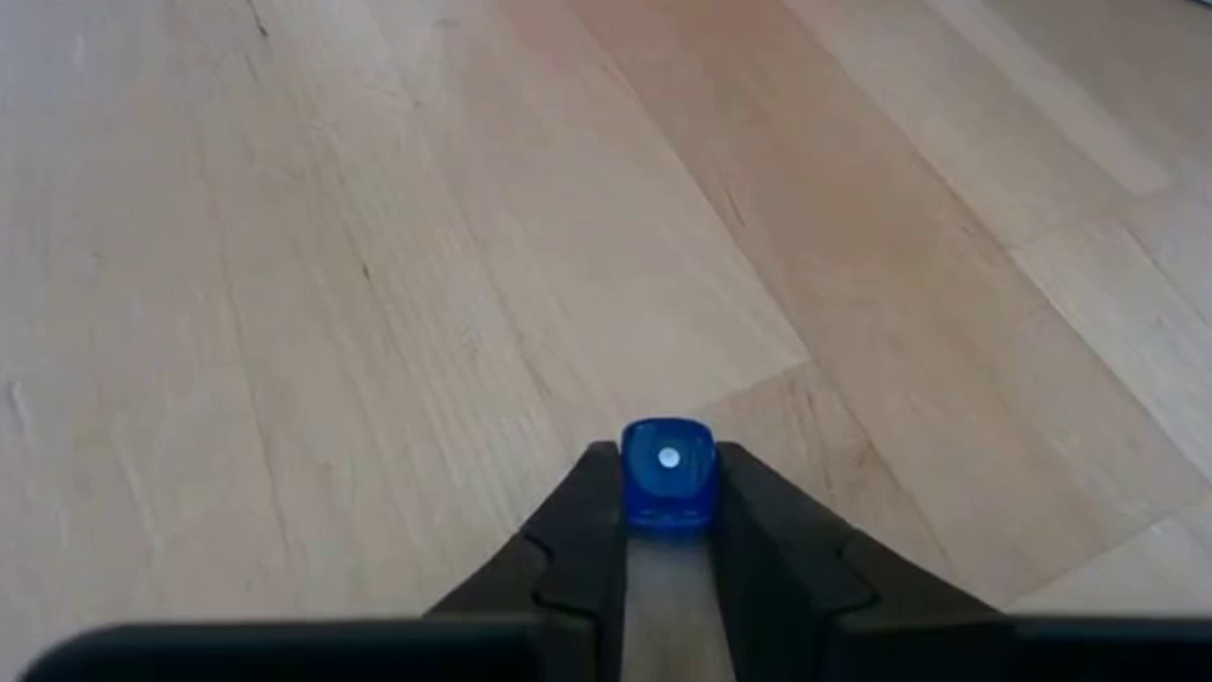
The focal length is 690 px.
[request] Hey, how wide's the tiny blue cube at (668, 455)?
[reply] About 1.3 centimetres
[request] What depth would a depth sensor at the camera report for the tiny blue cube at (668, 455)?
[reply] About 9.5 centimetres
